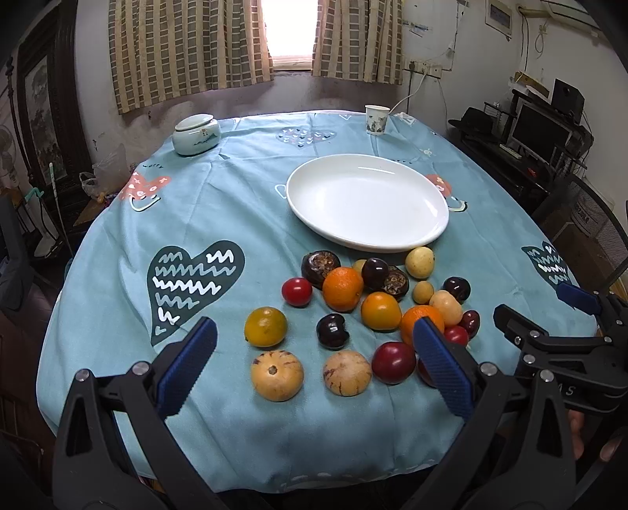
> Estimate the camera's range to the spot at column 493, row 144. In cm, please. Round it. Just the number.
93
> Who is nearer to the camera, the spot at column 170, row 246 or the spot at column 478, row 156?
spot at column 170, row 246
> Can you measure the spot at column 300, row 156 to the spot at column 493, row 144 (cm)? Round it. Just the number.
113
